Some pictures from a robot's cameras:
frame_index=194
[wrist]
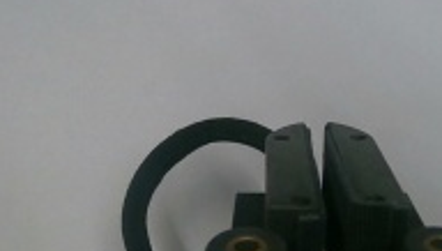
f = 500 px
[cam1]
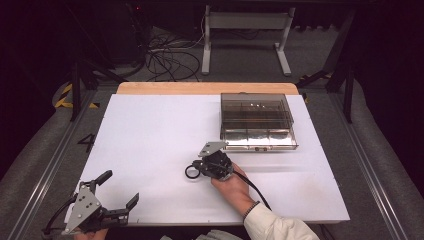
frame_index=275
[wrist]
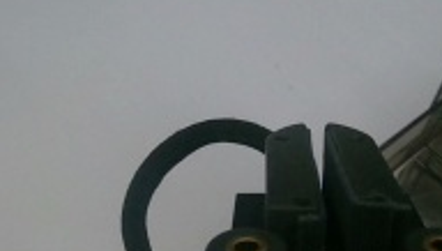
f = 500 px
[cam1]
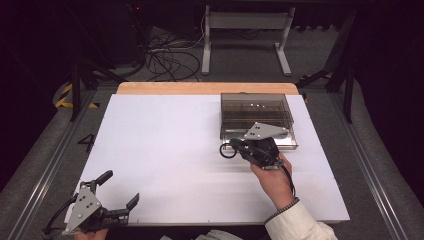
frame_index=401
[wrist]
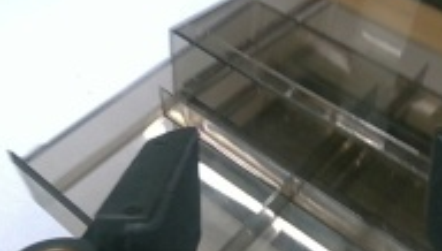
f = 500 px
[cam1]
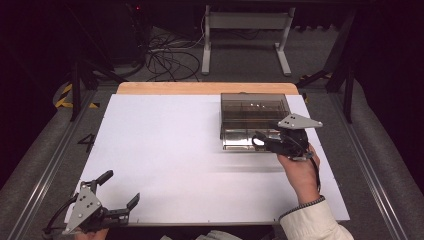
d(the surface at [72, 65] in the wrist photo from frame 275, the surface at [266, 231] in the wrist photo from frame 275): 27.8 cm.
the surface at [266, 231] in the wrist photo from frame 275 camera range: 7.2 cm.
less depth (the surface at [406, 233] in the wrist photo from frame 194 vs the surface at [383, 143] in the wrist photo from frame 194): The surface at [406, 233] in the wrist photo from frame 194.
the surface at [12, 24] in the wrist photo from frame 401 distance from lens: 39.6 cm.
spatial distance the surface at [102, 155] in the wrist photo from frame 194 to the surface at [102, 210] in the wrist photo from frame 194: 1.7 cm.
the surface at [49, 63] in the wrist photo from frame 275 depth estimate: 32.6 cm.
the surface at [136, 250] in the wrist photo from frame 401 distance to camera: 6.7 cm.
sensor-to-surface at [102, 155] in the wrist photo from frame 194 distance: 14.4 cm.
